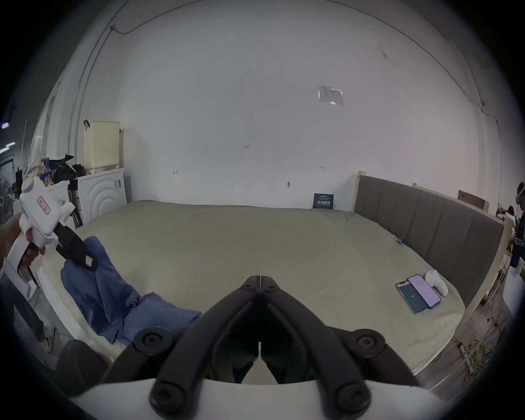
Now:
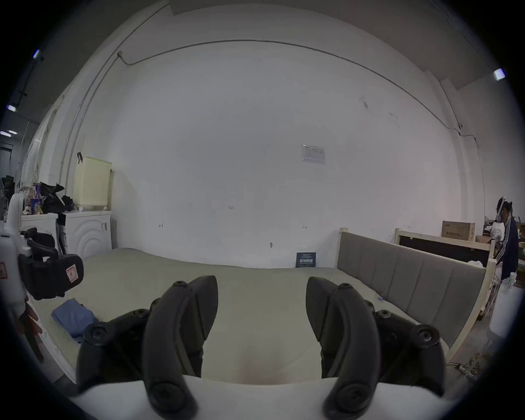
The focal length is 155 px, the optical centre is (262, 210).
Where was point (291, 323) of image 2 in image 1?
[311, 254]
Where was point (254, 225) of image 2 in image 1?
[270, 163]
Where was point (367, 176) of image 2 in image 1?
[386, 124]
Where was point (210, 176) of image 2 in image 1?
[224, 117]
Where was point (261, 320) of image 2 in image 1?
[280, 251]
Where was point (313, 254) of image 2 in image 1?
[331, 196]
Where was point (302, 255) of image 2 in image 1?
[320, 196]
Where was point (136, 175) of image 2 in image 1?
[146, 128]
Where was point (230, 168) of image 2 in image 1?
[244, 108]
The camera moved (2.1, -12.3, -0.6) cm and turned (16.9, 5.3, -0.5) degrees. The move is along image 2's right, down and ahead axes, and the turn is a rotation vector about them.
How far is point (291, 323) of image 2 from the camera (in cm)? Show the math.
Same point in image 1: (311, 254)
Lens distortion: too large to triangulate
Estimated depth ≈ 52.1 cm
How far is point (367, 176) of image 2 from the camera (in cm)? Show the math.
Same point in image 1: (386, 124)
Lens distortion: too large to triangulate
Estimated depth ≈ 128.5 cm
